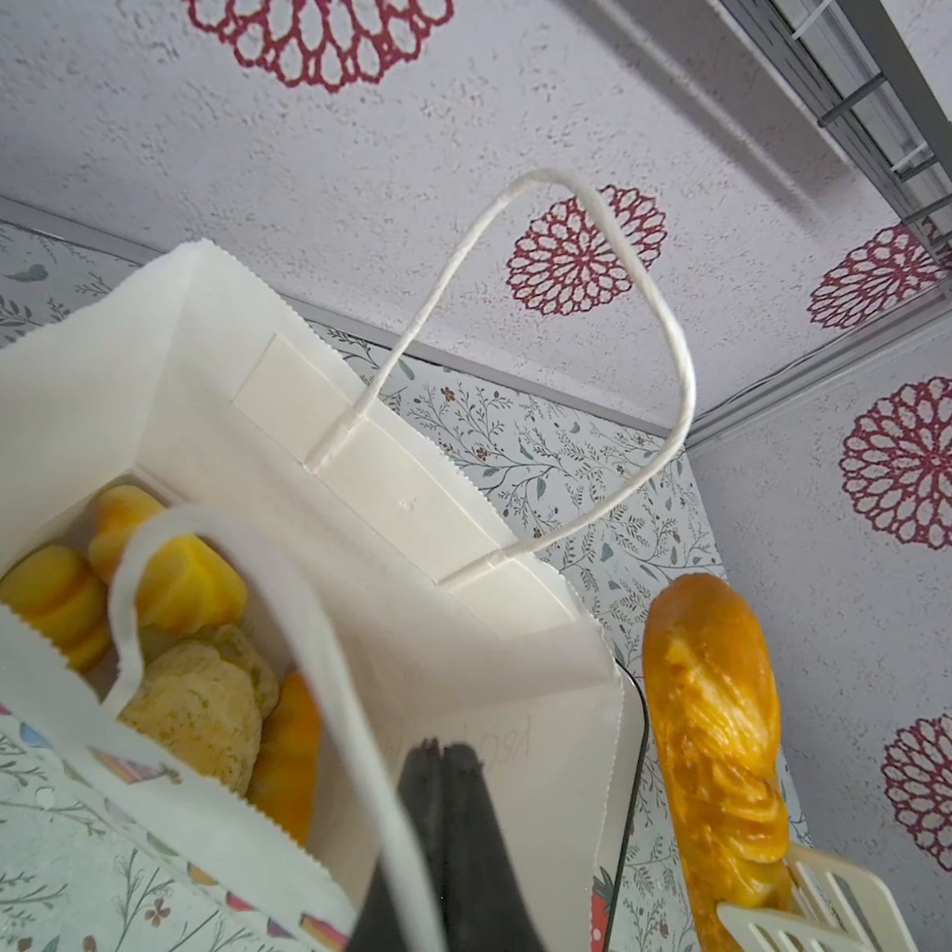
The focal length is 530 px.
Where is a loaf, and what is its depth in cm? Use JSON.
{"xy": [715, 712], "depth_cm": 20.1}
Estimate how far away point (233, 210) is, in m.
0.47
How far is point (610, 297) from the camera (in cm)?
63.7
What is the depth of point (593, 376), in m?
0.77
